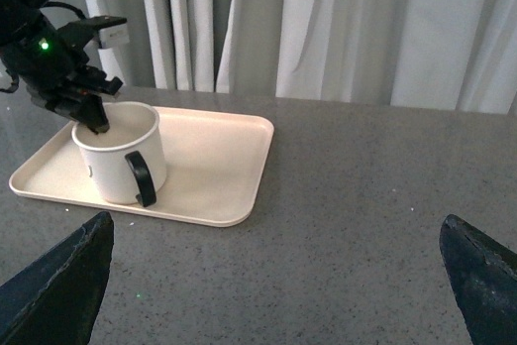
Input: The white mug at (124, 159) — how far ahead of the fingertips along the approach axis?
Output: 27.6 cm
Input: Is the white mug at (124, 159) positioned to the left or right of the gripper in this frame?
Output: Left
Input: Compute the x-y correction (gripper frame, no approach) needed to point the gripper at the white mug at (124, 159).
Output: 13.8 cm left, 16.2 cm down
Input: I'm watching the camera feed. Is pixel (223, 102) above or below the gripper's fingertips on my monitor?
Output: Above
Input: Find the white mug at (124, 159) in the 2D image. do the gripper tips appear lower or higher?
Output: Lower
